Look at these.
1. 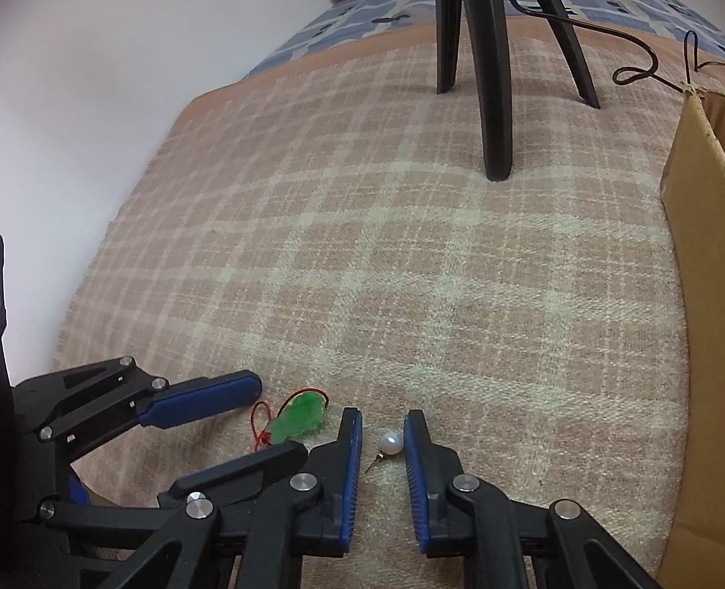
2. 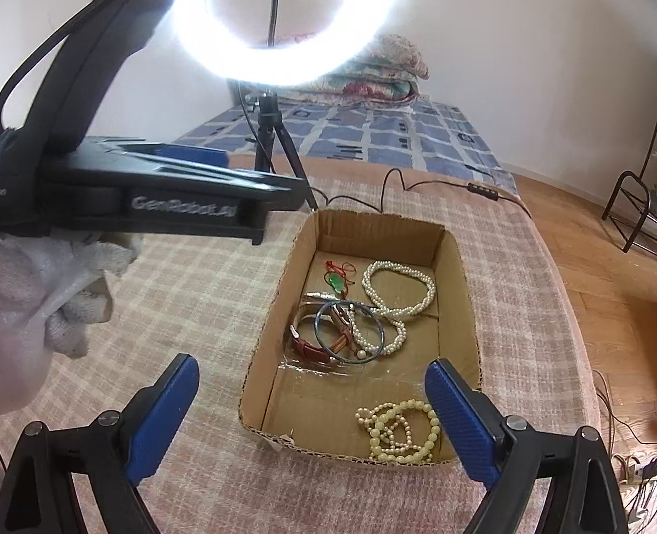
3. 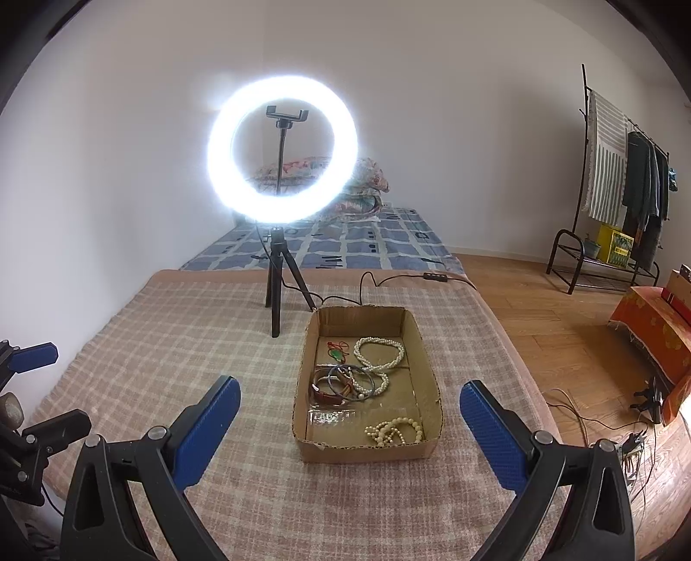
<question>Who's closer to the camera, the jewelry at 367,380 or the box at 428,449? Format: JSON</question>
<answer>{"value": "box"}</answer>
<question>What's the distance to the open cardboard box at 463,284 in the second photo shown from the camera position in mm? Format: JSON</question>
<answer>{"value_mm": 273}</answer>
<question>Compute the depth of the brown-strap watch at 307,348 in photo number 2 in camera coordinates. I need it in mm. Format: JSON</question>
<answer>{"value_mm": 265}</answer>
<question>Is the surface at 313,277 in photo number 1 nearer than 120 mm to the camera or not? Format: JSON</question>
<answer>{"value": false}</answer>
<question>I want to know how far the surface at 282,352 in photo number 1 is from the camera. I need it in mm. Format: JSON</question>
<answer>{"value_mm": 156}</answer>
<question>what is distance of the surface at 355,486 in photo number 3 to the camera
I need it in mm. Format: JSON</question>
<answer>{"value_mm": 255}</answer>
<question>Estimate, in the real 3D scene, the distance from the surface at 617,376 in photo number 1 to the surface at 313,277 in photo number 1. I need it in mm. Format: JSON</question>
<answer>{"value_mm": 145}</answer>
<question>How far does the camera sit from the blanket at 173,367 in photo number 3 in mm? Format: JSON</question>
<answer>{"value_mm": 404}</answer>
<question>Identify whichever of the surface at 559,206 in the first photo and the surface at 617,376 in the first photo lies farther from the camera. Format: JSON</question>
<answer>{"value": "surface at 559,206 in the first photo"}</answer>
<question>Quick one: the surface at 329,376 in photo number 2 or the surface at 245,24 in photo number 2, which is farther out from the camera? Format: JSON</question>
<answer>{"value": "surface at 245,24 in photo number 2"}</answer>
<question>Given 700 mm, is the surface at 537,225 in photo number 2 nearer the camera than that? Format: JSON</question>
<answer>{"value": false}</answer>
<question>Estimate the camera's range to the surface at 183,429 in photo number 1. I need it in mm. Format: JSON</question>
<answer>{"value_mm": 161}</answer>
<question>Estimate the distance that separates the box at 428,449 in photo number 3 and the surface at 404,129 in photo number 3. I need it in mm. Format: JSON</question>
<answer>{"value_mm": 1746}</answer>
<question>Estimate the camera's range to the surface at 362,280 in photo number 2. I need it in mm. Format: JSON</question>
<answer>{"value_mm": 341}</answer>
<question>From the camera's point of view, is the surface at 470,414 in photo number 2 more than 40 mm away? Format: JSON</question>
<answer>{"value": true}</answer>
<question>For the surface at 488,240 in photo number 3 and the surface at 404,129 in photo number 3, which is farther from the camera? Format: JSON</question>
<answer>{"value": "surface at 488,240 in photo number 3"}</answer>
